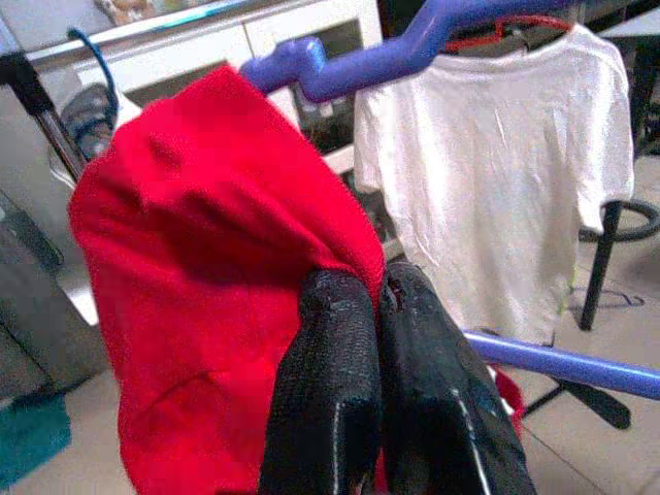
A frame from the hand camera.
What distance separates point (x=524, y=94) from the camera?
Options: 66 mm | 137 mm | 590 mm | 284 mm
Answer: 590 mm
depth of the red garment located at (x=207, y=309)
Options: 56 mm | 113 mm
Answer: 113 mm
What's the distance from my viewpoint to point (x=277, y=154)?
Options: 94 mm | 373 mm | 187 mm | 47 mm
Answer: 94 mm
camera to point (x=117, y=199) distance pls
Options: 57 mm | 106 mm
Answer: 106 mm
1400 mm — is point (x=406, y=232) closer than that to the camera?
Options: Yes | No
Answer: Yes
